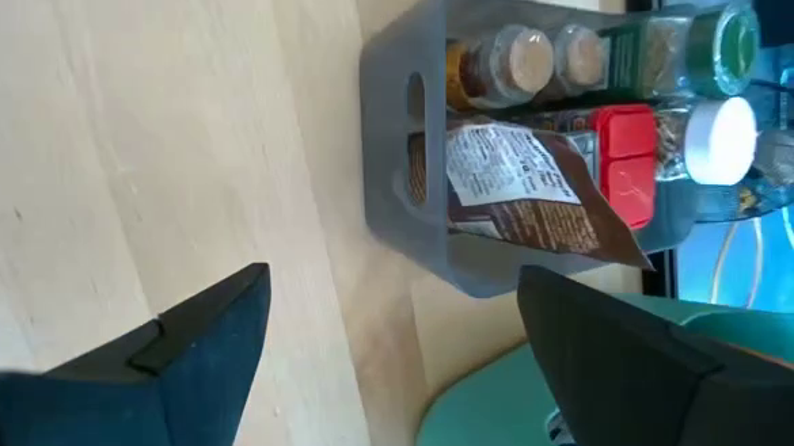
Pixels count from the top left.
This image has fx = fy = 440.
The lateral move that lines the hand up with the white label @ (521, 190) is 6.1 cm to the right.
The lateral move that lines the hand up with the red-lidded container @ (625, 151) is 12.3 cm to the right.
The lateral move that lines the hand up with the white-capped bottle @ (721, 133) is 16.8 cm to the right.
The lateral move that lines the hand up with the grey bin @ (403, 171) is 1.0 cm to the right.
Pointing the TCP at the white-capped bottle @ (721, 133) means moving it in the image up.
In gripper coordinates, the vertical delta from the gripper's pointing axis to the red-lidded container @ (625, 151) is 0.6 cm up.
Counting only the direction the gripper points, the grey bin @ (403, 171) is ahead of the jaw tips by 10.0 cm.
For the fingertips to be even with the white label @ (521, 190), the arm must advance 8.7 cm.
